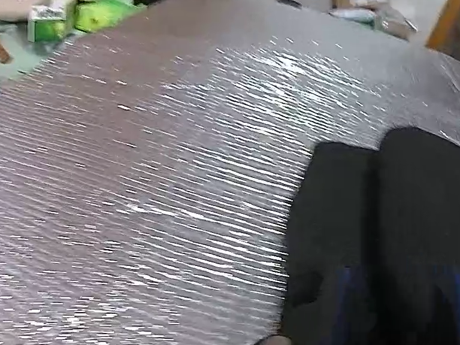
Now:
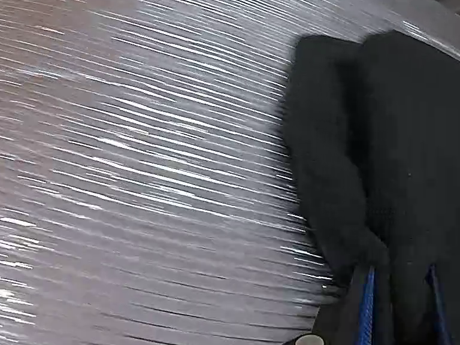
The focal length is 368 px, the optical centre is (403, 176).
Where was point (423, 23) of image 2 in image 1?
out of view
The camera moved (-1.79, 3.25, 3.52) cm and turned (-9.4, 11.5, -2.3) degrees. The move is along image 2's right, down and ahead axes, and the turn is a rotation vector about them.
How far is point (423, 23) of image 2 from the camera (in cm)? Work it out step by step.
Match in image 1: out of view, so can't triangulate
Estimated depth ≈ 45.1 cm
